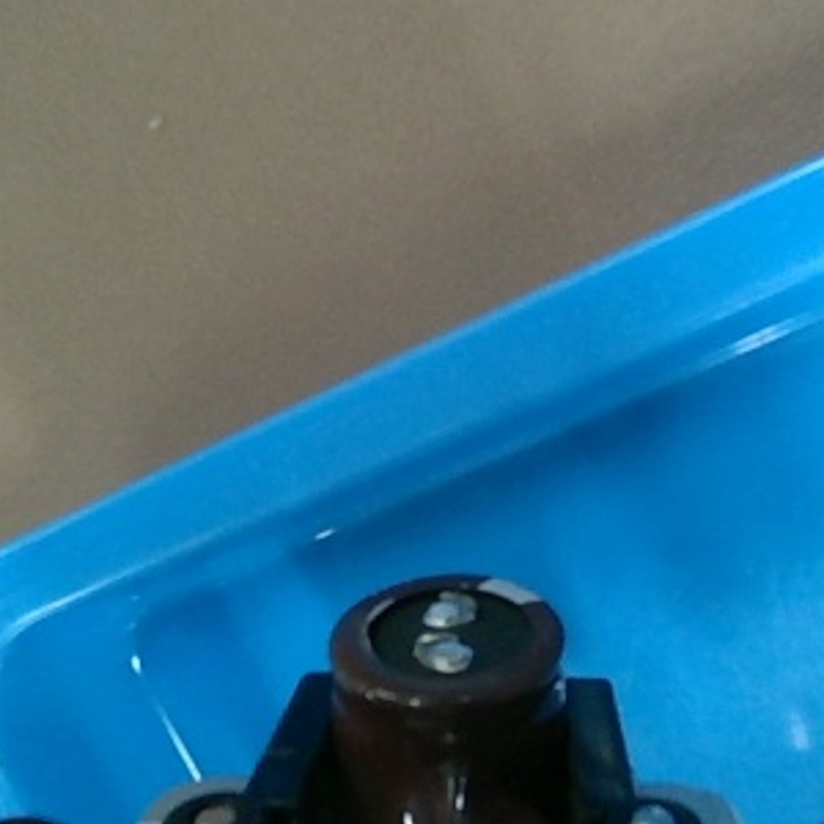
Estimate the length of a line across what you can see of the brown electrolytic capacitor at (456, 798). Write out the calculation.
True span ≈ 2.6 cm
Opposite edges: (350, 801), (565, 795)
Span in the image = √((565 - 350)² + (801 - 795)²) = 215 px
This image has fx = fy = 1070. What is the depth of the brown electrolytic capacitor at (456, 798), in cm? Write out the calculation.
Depth = focal length × true span / span in the image = 1070 × 2.6 / 215 = 12.9 cm
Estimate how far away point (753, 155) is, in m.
0.162
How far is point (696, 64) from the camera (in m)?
0.161
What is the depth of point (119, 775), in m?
0.198
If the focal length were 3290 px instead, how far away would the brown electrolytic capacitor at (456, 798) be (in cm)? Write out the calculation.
Depth = focal length × true span / span in the image = 3290 × 2.6 / 215 = 39.8 cm
